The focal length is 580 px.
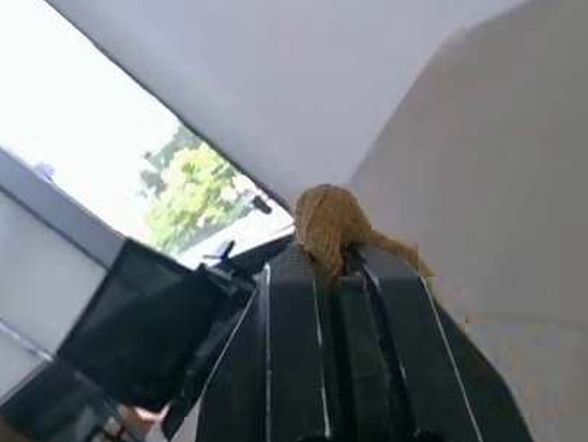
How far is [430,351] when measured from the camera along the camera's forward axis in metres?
0.066

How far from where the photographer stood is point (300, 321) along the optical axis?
6.9 cm

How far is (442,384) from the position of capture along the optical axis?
6.3 centimetres

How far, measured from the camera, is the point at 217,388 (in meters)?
0.066

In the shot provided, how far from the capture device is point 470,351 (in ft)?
0.222

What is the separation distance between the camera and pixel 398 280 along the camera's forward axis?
7.5cm

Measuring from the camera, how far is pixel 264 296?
73 mm

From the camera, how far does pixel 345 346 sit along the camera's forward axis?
68mm
